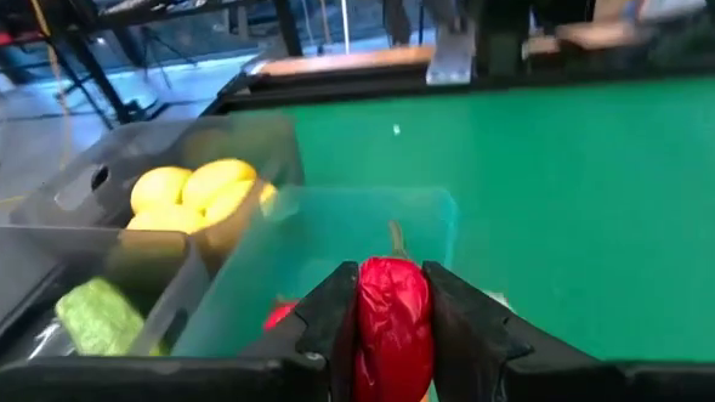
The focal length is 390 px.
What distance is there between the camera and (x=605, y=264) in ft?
0.821

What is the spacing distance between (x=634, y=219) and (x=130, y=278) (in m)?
0.367

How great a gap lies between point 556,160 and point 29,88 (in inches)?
185.13

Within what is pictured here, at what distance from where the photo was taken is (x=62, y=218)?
0.322 m

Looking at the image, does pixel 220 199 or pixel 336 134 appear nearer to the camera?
pixel 220 199

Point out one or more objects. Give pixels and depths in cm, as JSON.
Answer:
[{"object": "red pepper", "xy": [392, 333], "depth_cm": 8.2}]

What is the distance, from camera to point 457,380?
0.076 m

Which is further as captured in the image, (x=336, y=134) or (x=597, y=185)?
(x=336, y=134)

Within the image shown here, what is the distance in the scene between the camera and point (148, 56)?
3.373 meters

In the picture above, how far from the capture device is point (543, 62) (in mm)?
440

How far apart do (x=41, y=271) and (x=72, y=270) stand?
23 millimetres

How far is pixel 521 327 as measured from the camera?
0.069 meters

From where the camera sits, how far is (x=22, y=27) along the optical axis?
187.7cm

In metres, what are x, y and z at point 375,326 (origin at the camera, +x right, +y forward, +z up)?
(0.004, 0.083, -0.026)

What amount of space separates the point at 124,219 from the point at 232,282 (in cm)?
21.0

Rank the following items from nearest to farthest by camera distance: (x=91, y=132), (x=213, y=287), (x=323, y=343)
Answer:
(x=323, y=343)
(x=213, y=287)
(x=91, y=132)

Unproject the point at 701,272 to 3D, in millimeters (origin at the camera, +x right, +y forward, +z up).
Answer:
(205, 232, -43)

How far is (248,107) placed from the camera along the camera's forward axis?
1.765ft
